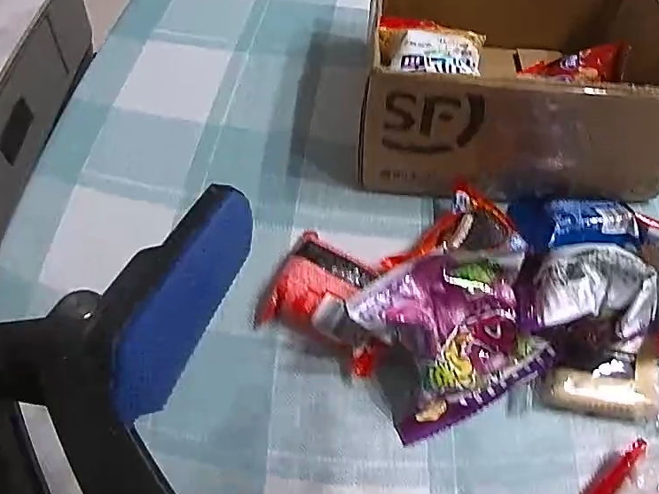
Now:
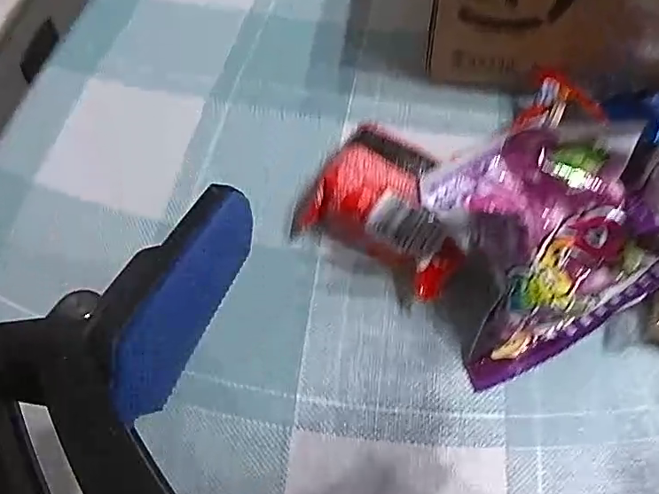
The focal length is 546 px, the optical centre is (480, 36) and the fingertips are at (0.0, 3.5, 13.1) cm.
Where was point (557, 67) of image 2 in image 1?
[470, 178]
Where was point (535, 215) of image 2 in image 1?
[440, 318]
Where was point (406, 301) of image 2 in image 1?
[348, 377]
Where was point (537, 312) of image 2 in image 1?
[447, 389]
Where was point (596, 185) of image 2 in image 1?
[490, 293]
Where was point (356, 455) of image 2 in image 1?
out of view
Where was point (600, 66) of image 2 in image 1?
[507, 176]
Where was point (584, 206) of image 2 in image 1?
[481, 308]
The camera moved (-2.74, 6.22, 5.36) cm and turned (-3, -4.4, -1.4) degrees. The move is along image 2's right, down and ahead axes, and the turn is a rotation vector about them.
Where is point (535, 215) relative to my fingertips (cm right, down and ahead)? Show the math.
In image 1: (440, 318)
Lens distortion: too large to triangulate
Depth ~ 21.8 cm
Right of the camera ~ 2.3 cm
Down from the camera ~ 7.5 cm
Offset = (right, down, depth) - fingertips = (2.3, 7.5, 21.8) - (0.0, 3.5, 13.1) = (2.3, 4.0, 8.7) cm
Would closing now pinch that exact spot? no
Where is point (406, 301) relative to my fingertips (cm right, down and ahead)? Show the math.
In image 1: (348, 377)
Lens distortion: too large to triangulate
Depth ~ 23.6 cm
Right of the camera ~ -3.5 cm
Down from the camera ~ 12.6 cm
Offset = (right, down, depth) - fingertips = (-3.5, 12.6, 23.6) - (0.0, 3.5, 13.1) = (-3.5, 9.1, 10.5) cm
Would closing now pinch that exact spot? no
